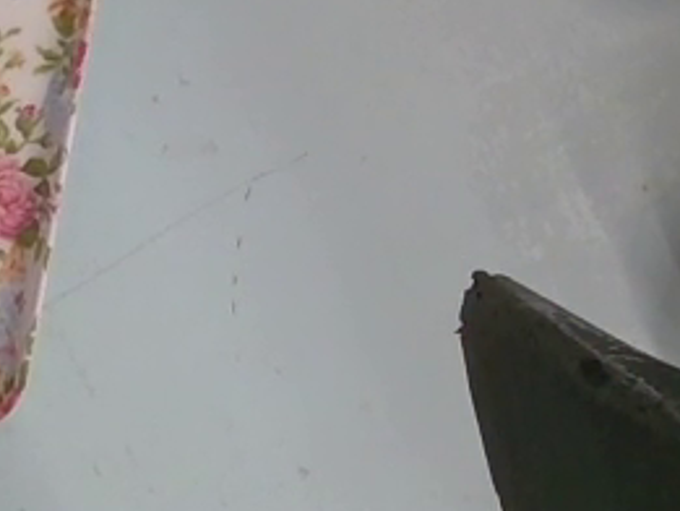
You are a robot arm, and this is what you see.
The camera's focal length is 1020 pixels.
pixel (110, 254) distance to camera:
39.5 cm
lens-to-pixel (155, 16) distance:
39.0 cm
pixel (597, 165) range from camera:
43.2 cm
